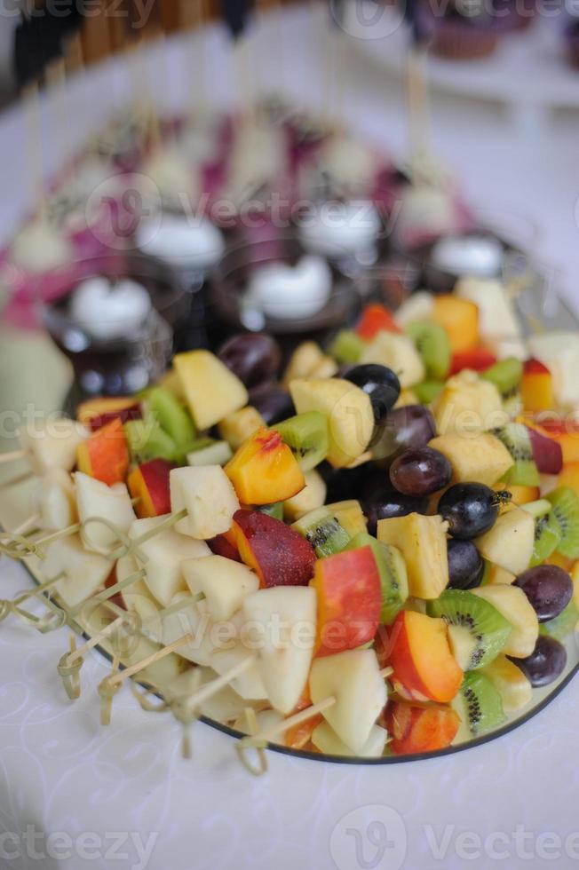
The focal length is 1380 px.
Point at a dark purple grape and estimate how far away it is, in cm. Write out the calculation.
Position in the image: (470, 509)
Edges: (443, 518), (510, 494)
Size in pixels = sqrt((510 - 443)^2 + (518 - 494)^2) = 71 px
Real size: about 2.3 cm
Depth = focal length * real size / size in pixels = 1380 * 2.3 / 71 = 44.7 cm
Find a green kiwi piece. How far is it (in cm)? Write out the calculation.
Position in the image: (386, 573)
Edges: (370, 534), (400, 611)
Size in pixels = sqrt((400 - 370)^2 + (611 - 534)^2) = 83 px
Real size: about 2.6 cm
Depth = focal length * real size / size in pixels = 1380 * 2.6 / 83 = 43.2 cm
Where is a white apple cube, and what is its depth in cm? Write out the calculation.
Position in the image: (283, 640)
Edges: (281, 586), (286, 713)
Size in pixels = sqrt((286 - 281)^2 + (713 - 586)^2) = 127 px
Real size: about 3.9 cm
Depth = focal length * real size / size in pixels = 1380 * 3.9 / 127 = 42.4 cm
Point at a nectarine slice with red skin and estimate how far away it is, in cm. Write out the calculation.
Position in the image: (346, 600)
Edges: (339, 652), (354, 549)
Size in pixels = sqrt((354 - 339)^2 + (652 - 549)^2) = 104 px
Real size: about 3.2 cm
Depth = focal length * real size / size in pixels = 1380 * 3.2 / 104 = 42.5 cm
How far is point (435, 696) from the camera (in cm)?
43.4
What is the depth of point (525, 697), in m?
0.448
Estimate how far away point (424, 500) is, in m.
0.469
